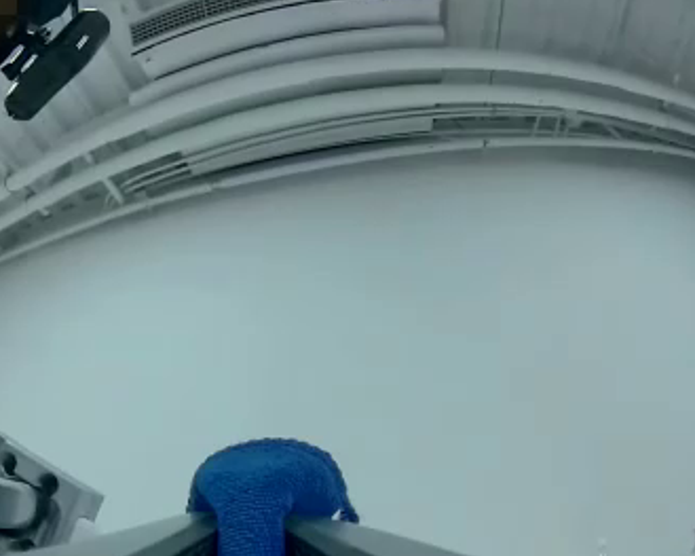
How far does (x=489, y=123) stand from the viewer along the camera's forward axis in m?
1.755

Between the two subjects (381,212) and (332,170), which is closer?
(381,212)

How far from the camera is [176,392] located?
97.5 centimetres

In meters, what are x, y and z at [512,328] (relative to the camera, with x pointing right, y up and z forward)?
(0.590, -0.156, 1.127)

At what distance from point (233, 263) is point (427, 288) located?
0.794 m

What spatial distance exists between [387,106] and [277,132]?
1.704 feet

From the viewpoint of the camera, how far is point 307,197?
155.2 cm

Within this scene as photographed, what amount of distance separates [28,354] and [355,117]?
80.18 inches

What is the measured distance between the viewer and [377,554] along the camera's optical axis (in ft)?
0.211

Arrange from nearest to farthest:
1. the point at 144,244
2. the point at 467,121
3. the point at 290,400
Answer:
the point at 290,400 → the point at 144,244 → the point at 467,121

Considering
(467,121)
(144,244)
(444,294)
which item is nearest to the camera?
(444,294)

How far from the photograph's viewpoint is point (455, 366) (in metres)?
1.040

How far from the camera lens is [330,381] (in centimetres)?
100.8

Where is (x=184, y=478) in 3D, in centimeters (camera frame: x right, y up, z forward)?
(-50.2, -63.5, 79.0)

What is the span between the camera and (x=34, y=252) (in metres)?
1.542

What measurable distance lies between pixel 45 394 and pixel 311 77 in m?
1.810

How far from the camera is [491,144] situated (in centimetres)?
159.4

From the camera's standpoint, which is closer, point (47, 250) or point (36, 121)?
point (36, 121)

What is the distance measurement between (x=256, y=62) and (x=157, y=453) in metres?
1.601

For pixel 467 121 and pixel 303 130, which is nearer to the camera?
pixel 303 130

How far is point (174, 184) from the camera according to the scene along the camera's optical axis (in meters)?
1.587

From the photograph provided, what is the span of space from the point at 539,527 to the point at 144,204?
2.150 meters

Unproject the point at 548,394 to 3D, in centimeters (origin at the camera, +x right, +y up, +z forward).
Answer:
(68.1, -34.2, 98.1)
